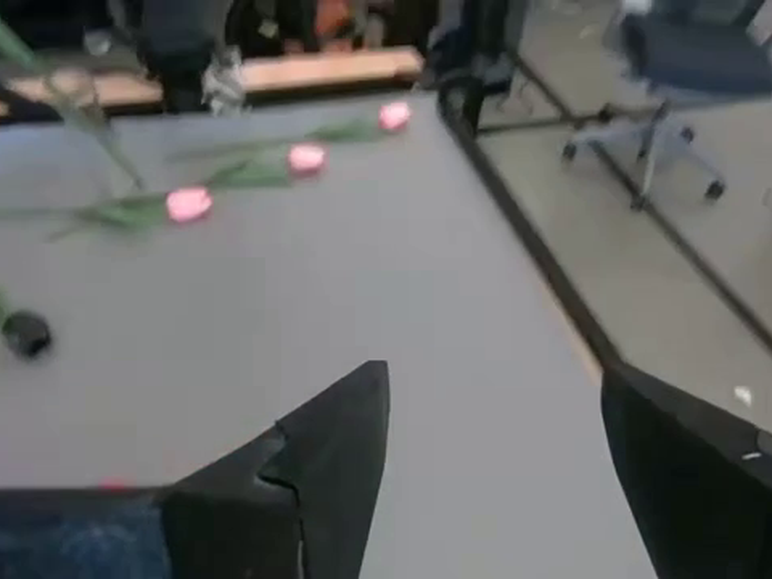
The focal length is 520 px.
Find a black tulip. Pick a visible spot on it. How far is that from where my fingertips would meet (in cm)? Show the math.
Where the fingertips would meet: at (498, 380), depth ≈ 10.9 cm
Black tulip: at (24, 328), depth ≈ 47.2 cm
Ahead = object depth - fingertip depth = 47.2 - 10.9 = 36.3 cm
Right of the fingertips ≈ -39.8 cm
Down from the fingertips ≈ 1.6 cm
Distance = sqrt(ahead^2 + right^2 + down^2) = sqrt(36.3^2 + (-39.8)^2 + 1.6^2) = 53.9 cm
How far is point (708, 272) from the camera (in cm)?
186.0
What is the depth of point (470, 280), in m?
0.604
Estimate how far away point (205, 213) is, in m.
0.627
